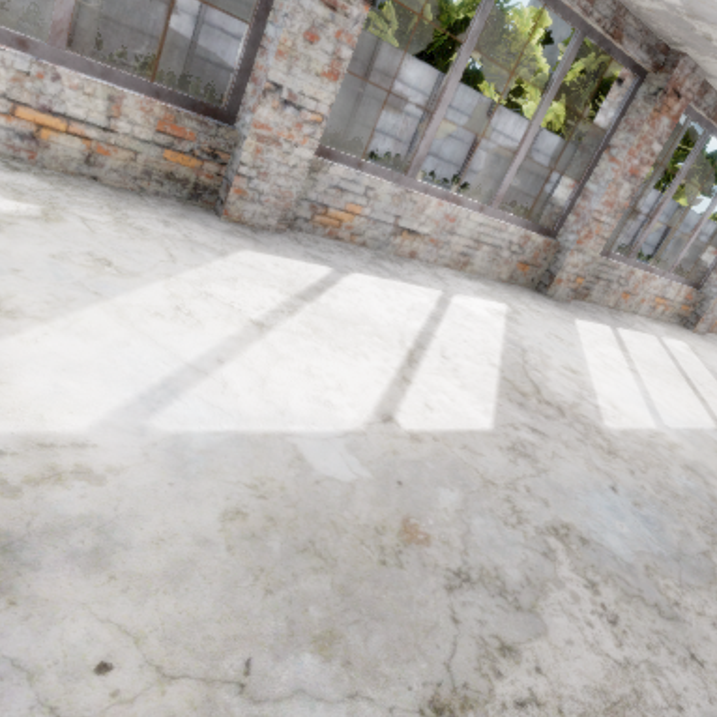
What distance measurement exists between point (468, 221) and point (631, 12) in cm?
273

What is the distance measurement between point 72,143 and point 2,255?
64.2 inches

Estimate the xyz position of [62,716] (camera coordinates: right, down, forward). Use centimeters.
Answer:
(-68, 84, 149)

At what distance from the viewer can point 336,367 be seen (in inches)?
141

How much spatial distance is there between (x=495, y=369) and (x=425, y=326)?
663 mm

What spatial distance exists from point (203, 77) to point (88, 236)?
55.2 ft

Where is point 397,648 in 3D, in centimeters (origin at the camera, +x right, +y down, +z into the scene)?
(14, 96, 200)

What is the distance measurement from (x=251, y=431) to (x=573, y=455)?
7.26 ft

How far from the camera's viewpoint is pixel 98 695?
1.55 metres

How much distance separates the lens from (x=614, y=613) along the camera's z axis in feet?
8.49

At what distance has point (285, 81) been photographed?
4.67 metres

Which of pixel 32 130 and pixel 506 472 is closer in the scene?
pixel 506 472

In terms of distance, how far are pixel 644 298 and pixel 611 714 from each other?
850cm

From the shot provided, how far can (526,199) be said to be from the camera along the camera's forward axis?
2753 centimetres

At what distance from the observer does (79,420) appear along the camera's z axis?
2374mm

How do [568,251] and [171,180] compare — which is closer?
[171,180]

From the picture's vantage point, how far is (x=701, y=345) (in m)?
9.58

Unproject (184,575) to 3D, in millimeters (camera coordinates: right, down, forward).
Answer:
(-534, 679, 1944)

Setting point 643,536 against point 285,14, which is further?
point 285,14

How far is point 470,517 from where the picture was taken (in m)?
2.80

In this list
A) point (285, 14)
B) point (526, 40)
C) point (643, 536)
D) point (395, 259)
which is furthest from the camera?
point (526, 40)

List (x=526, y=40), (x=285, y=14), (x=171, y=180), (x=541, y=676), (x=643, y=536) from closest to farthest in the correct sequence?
(x=541, y=676)
(x=643, y=536)
(x=285, y=14)
(x=171, y=180)
(x=526, y=40)

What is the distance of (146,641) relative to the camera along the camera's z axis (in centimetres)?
172
